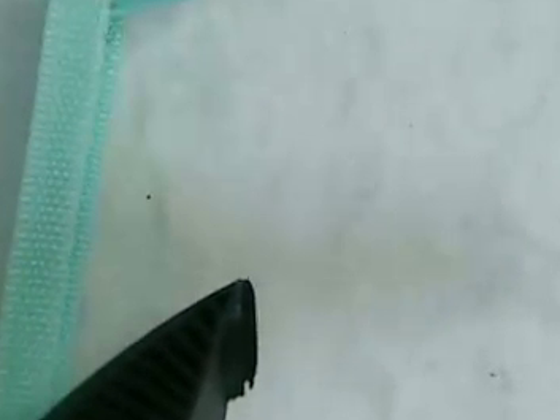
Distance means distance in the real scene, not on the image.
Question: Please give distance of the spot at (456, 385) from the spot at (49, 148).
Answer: 99 mm

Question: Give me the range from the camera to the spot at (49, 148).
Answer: 147 mm

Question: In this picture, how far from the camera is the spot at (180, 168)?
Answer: 156 mm

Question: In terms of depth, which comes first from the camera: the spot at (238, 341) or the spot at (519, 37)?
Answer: The spot at (238, 341)

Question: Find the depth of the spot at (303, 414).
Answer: 153 mm

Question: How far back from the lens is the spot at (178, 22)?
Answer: 160 mm

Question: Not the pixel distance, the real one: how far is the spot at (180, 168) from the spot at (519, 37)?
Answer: 84 mm

